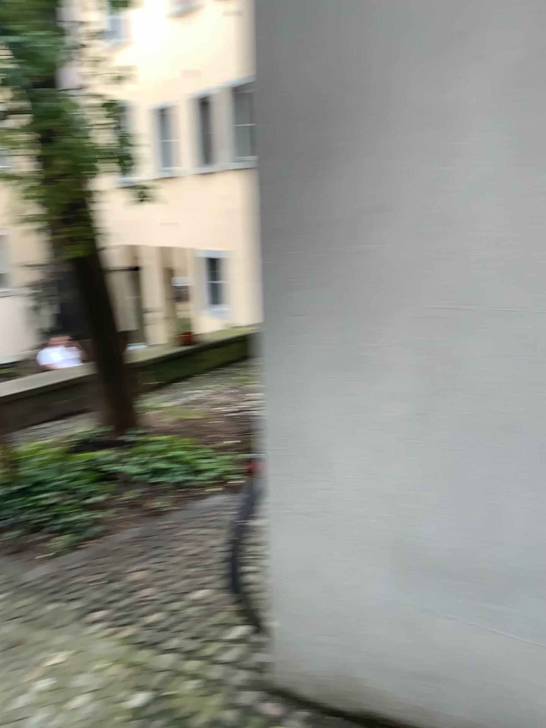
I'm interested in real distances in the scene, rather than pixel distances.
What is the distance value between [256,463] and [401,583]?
1.74 ft

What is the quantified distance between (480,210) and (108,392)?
13.2 ft

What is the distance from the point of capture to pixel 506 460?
1.46m

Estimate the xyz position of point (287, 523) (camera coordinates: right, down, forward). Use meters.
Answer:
(0.05, 0.50, 1.83)

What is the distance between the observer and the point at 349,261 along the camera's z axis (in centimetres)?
155

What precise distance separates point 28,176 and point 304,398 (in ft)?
8.40

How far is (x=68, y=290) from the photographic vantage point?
4.73 metres

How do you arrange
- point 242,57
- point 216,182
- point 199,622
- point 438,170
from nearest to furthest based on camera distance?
point 438,170 < point 242,57 < point 216,182 < point 199,622

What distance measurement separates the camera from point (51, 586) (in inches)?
117

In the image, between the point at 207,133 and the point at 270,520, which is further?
the point at 270,520

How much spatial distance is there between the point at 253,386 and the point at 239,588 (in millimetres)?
715

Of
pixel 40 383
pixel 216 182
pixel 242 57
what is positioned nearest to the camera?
pixel 242 57

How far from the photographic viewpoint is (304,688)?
1.95 metres

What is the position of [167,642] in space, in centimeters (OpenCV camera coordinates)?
(-41, 113, 240)

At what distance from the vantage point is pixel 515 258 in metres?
1.35

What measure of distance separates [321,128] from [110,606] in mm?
2241

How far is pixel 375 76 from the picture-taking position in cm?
141

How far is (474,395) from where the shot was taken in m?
1.47

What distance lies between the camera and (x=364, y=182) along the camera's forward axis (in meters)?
1.49

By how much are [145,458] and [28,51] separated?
283 cm

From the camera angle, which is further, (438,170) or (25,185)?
(25,185)

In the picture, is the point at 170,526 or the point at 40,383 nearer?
the point at 170,526

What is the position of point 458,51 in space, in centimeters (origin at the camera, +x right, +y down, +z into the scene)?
(40, -66, 132)
